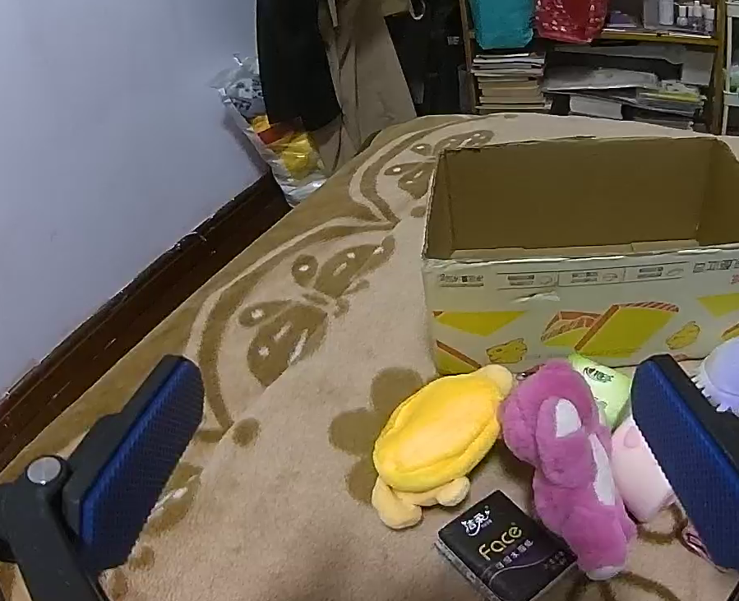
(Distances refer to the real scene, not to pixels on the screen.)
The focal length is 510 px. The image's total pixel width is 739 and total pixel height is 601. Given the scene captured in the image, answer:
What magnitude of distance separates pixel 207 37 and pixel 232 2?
0.133 metres

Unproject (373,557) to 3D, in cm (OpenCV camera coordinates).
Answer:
(-0.1, 15.1, 27.1)

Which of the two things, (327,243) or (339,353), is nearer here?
(339,353)

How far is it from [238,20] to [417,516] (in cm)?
136.3

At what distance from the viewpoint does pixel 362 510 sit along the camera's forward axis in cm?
29.6

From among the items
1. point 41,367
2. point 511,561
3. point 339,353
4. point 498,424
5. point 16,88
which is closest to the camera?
point 511,561

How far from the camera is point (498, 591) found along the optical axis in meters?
0.225

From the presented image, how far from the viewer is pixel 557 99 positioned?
1221 mm

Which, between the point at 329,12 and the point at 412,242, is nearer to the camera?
the point at 412,242

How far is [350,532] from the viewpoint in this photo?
0.285 metres

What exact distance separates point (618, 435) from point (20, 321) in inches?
46.16

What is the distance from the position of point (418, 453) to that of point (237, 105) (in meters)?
1.174

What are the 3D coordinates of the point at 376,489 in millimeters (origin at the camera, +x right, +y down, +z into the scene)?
(2, 110, 280)

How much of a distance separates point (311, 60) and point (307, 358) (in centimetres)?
99.1

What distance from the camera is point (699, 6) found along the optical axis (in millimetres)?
920

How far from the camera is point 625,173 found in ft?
1.217

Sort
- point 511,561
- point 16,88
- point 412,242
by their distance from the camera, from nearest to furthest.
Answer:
point 511,561 < point 412,242 < point 16,88

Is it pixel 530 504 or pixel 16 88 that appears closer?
pixel 530 504

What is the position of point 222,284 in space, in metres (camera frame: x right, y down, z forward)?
(-0.157, -0.013, 0.529)

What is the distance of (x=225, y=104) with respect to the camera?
1261 millimetres

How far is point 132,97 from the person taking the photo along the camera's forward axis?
41.75 inches

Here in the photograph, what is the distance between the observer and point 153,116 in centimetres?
112.3

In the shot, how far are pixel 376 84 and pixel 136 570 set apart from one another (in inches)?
48.91
